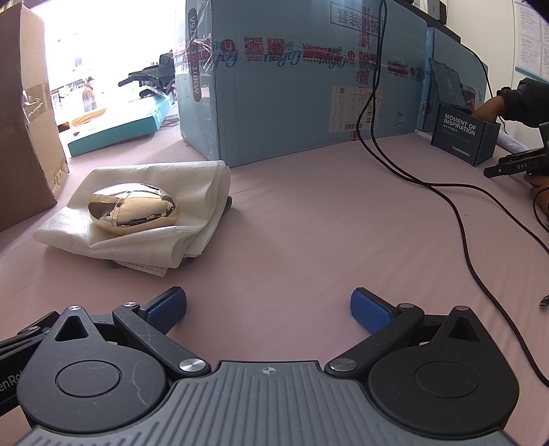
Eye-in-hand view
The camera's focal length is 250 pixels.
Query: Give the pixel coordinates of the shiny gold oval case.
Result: column 132, row 208
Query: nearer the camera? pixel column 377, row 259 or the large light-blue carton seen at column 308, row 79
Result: pixel column 377, row 259
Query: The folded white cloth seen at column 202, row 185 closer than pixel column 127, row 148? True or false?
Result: true
